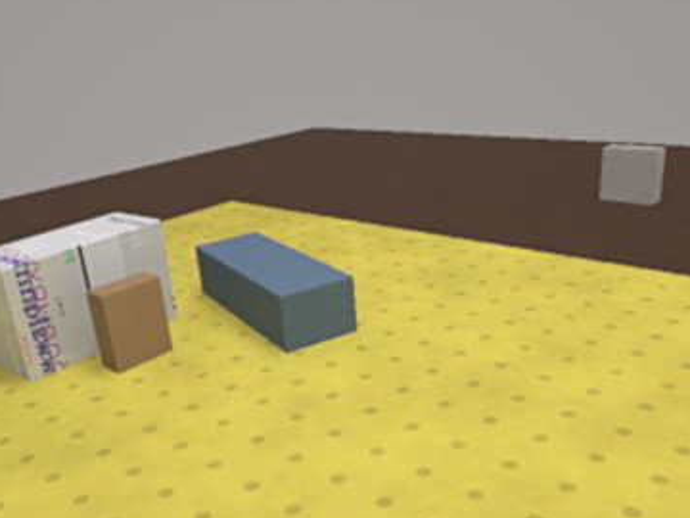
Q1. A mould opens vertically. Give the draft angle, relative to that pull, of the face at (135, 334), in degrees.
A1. 0

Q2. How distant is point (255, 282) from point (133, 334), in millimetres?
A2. 96

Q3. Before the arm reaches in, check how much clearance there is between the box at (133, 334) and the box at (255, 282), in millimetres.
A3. 64

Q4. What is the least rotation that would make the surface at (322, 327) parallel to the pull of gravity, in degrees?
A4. 0

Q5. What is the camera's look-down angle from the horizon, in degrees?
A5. 18

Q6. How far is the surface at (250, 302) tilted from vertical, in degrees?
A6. 0

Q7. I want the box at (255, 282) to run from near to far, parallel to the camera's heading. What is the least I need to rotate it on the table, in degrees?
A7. 30

